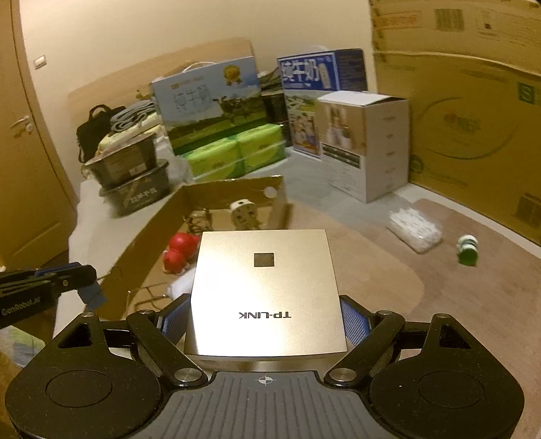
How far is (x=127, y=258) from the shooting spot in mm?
357

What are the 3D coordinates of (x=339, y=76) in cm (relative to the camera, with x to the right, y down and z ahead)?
(14.1, -29.5, 47.7)

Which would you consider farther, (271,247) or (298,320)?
(271,247)

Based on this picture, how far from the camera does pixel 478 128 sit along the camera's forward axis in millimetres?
315

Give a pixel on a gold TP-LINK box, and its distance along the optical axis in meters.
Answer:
(264, 284), 0.132 meters

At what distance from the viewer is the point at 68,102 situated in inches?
46.01

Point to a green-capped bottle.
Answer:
(468, 251)

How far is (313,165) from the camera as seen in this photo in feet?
2.089

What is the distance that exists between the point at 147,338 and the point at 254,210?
379mm

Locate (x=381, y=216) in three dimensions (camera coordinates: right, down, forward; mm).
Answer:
(189, -6, 424)

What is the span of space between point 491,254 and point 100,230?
0.823 meters

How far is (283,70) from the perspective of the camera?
0.616m

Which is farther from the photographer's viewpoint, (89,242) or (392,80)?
(89,242)

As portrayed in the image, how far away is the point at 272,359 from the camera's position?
4.13 inches

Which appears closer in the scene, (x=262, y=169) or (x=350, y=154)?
(x=350, y=154)

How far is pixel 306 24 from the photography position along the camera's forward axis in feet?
3.930

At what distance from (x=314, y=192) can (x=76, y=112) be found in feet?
5.143

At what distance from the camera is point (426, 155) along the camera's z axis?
440mm

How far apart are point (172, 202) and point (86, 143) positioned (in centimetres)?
124.9
